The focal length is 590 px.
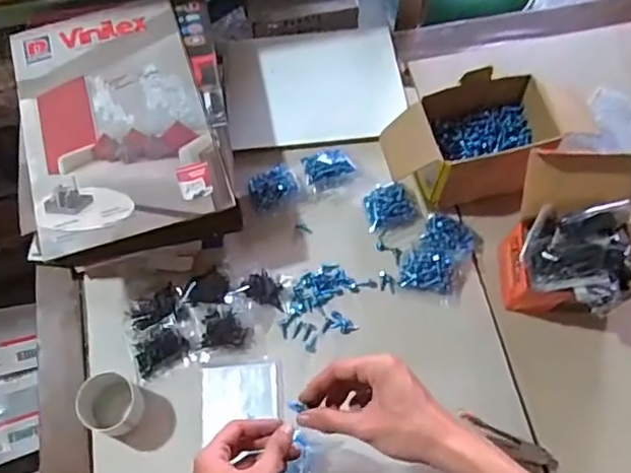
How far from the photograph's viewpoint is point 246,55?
858 millimetres

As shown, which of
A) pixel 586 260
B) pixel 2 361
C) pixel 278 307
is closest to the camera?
pixel 586 260

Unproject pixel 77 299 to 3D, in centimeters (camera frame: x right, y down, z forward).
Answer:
(-29.1, 7.8, 70.3)

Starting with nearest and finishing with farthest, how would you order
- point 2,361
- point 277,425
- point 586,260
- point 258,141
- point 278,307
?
point 277,425 < point 586,260 < point 278,307 < point 258,141 < point 2,361

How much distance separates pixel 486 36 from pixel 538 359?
1.575 feet

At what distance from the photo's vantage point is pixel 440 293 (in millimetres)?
701

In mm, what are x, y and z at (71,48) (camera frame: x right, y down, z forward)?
(-308, -238, 725)

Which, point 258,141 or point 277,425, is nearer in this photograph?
point 277,425

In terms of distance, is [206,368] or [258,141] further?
[258,141]

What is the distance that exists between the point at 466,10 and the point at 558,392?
3.506 feet

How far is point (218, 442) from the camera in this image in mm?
505

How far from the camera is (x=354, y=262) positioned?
72.2 centimetres

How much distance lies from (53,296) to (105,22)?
0.356 m

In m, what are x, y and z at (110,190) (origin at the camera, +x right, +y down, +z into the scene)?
(-0.224, -0.051, 0.630)

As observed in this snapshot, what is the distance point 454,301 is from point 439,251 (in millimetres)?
62

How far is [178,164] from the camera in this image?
0.645 meters

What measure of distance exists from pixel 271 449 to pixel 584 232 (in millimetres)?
384

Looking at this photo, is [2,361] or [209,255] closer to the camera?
[209,255]

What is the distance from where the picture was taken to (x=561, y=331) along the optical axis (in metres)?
0.690

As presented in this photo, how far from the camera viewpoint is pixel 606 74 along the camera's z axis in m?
0.851

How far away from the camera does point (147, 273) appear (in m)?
0.691

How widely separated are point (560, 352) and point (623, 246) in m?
0.138

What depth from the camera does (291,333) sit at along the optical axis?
26.94 inches
